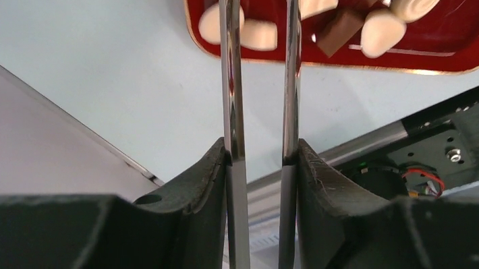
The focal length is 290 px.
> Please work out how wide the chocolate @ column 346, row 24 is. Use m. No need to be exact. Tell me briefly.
Somewhere near 0.02 m.
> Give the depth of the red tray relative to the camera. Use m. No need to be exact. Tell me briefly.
Looks like 0.24 m.
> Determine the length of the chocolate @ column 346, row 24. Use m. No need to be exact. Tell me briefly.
Around 0.04 m, longest side.
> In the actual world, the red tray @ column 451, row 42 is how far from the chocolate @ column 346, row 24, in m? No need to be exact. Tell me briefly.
They're about 0.10 m apart.
